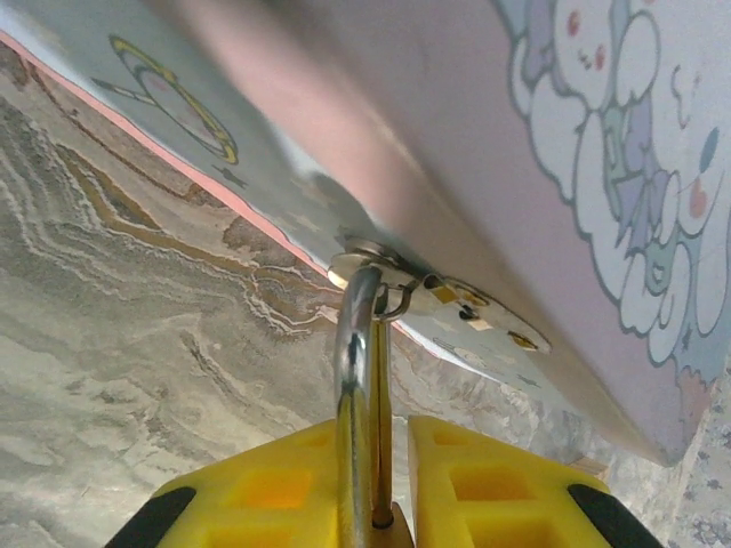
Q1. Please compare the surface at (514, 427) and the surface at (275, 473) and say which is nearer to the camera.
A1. the surface at (275, 473)

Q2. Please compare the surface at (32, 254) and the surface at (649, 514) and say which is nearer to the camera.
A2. the surface at (32, 254)

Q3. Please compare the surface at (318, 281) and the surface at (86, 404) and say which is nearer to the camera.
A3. the surface at (86, 404)

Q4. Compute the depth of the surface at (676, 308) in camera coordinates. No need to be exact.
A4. 7 cm

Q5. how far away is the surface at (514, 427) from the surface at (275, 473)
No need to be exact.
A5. 17 cm

